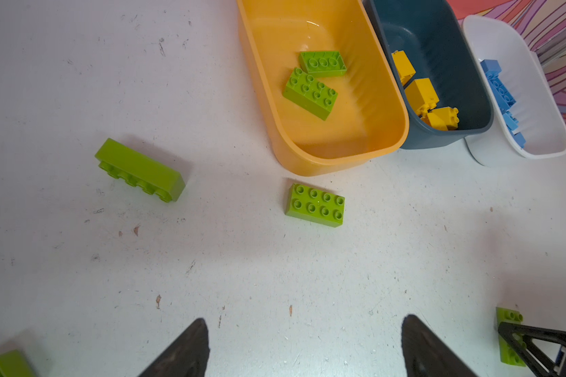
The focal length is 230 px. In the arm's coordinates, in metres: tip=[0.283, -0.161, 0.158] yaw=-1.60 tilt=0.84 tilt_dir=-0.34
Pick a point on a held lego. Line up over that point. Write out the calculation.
Held lego: at (507, 315)
Going straight down, the gripper lands at: (251, 305)
Offset right in the image ≈ 0.348 m
Offset up in the image ≈ -0.022 m
Image right, in the arm's axes = (cos(yaw), sin(yaw)) = (cos(-1.60), sin(-1.60)) = (-0.029, -1.000)
Image up, in the arm's axes = (-sin(yaw), cos(yaw)) = (1.000, -0.029)
Move = offset right * image right + offset up * image up = 0.348 * (-0.029, -1.000) + (-0.022) * (1.000, -0.029) = (-0.032, -0.347) m
Goal = tip + move = (0.283, -0.161) + (-0.032, -0.347) = (0.251, -0.508) m
Distance to move = sqrt((-0.032)^2 + (-0.347)^2) = 0.348 m
Lined up before moving (within 0.02 m)? 0.348 >= 0.02, so no
